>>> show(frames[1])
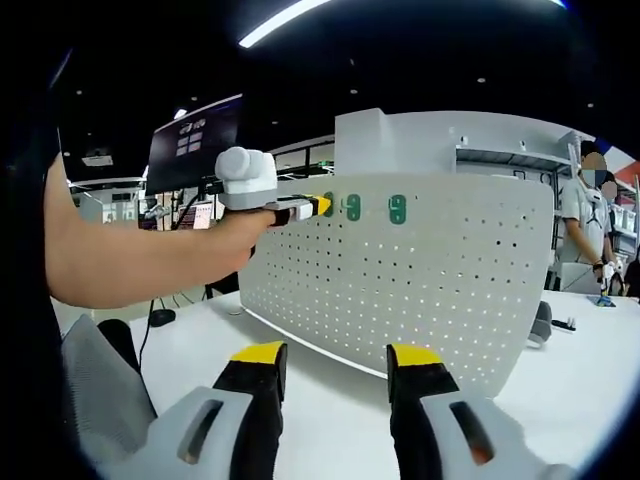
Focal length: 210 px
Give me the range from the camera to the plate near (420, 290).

11.8 in

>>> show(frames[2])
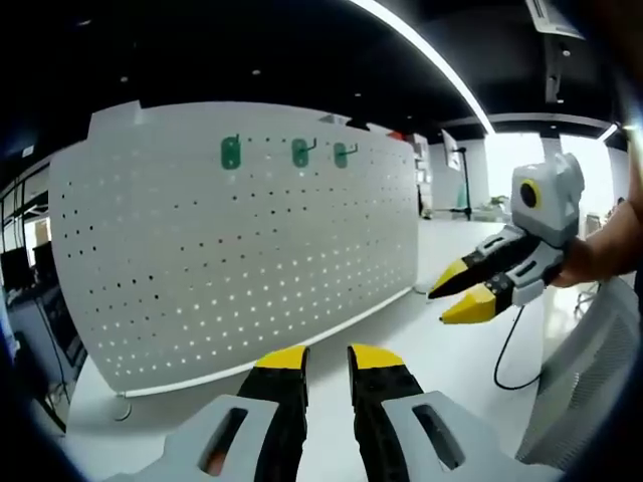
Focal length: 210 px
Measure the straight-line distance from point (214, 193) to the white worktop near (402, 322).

15.4 in

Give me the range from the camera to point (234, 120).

9.1 in

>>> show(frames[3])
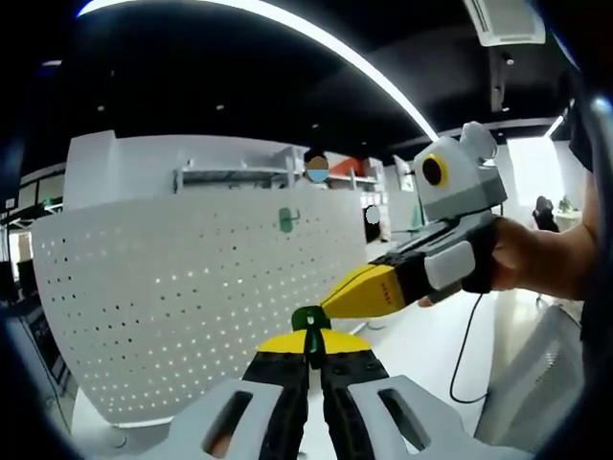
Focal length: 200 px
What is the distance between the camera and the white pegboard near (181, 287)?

9.5 in

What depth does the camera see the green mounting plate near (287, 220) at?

14.5 in

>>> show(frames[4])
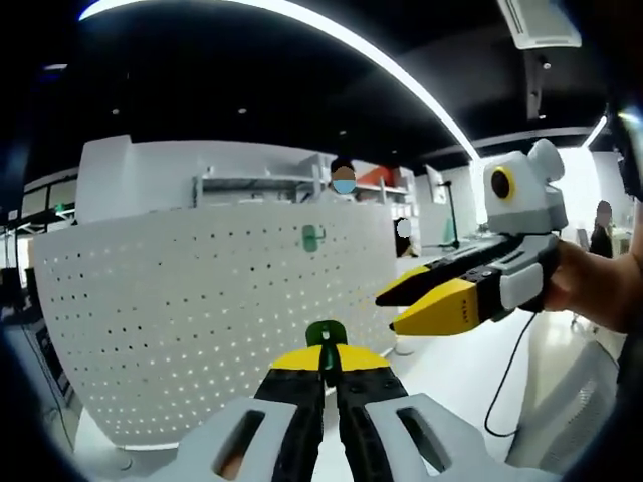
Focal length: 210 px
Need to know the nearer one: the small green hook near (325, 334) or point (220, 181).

the small green hook near (325, 334)

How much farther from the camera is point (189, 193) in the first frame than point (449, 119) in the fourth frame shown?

38.1 in

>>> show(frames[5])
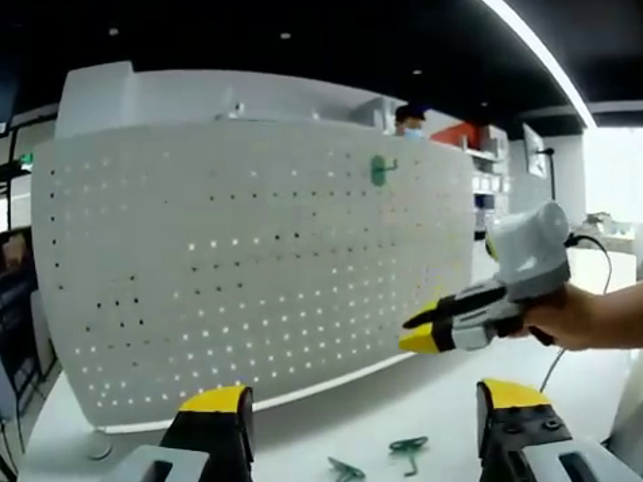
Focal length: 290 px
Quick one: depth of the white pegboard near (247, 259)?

13.0 in

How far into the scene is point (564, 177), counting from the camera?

141.9 in

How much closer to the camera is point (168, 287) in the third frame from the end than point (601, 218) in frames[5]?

79.6 in

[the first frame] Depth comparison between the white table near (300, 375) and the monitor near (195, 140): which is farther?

the monitor

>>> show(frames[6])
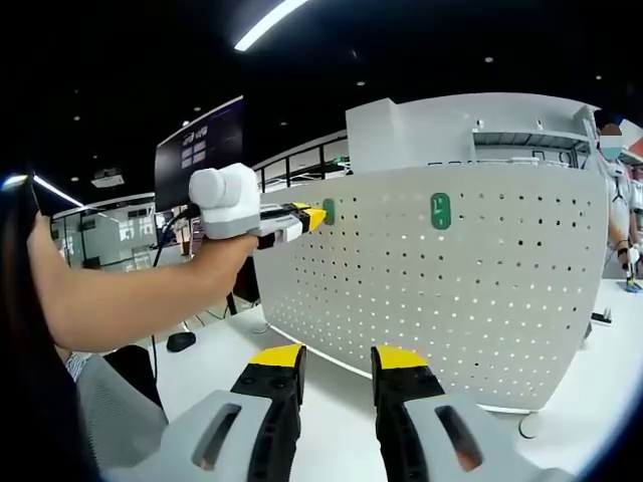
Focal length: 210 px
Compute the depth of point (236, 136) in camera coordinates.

23.3 in

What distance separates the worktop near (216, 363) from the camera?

15.5 in

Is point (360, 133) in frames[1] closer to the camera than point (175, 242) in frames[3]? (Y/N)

N

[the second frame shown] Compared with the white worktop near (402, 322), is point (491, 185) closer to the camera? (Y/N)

N

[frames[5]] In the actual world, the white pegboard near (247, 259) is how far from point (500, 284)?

11.0 in

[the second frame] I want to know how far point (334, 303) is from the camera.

14.6 in

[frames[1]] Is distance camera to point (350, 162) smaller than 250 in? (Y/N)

Y

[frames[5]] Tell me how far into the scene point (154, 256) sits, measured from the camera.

11.1 in

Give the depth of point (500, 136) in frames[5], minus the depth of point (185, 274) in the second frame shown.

150.8 in

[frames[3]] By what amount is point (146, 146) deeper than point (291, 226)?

59.6 in

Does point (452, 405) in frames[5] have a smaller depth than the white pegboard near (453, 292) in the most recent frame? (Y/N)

N

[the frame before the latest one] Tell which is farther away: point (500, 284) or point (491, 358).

point (491, 358)

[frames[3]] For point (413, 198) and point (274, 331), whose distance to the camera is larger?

point (413, 198)

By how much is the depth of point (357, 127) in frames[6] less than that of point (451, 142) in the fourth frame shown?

34.1 in

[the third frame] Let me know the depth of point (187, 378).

8.7 in

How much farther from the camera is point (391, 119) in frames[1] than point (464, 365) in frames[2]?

93.2 in

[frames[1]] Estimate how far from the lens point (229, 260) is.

8.9 in

